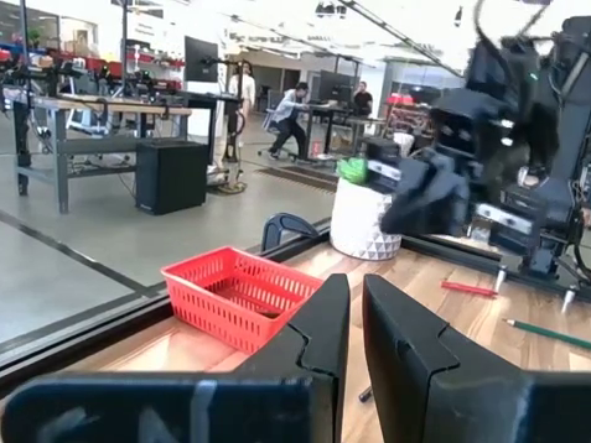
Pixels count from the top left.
Depth of point x=100, y=136 minus depth of point x=383, y=314? Tell me briefly.
=> Taking point x=383, y=314 as the reference, point x=100, y=136 is farther away by 331.1 centimeters.
What's the camera's distance to point x=167, y=342? Tell me briefly.
=> The camera sees point x=167, y=342 at a depth of 41.3 centimeters.
Please verify whether the lens is less than 510 centimeters from point x=73, y=232. (yes/no)
=> yes
What's the 3D distance point x=383, y=314 to point x=167, y=342? Tell me briefly.
=> A straight line from point x=383, y=314 to point x=167, y=342 would be 37.9 centimeters long.
is point x=57, y=167 nearer to camera compared to point x=72, y=348
(yes/no)
=> no
Give me the depth of point x=273, y=311. Tell me briefly.
=> From the viewpoint of this photo, point x=273, y=311 is 48.4 centimeters away.
Can you measure point x=100, y=136 to point x=57, y=167? Tell me briefly.
=> distance from point x=100, y=136 to point x=57, y=167 is roughly 44.8 centimeters
what is distance between point x=73, y=232 and point x=72, y=348
Tell me briefly.
=> distance from point x=73, y=232 to point x=72, y=348 is roughly 277.3 centimeters
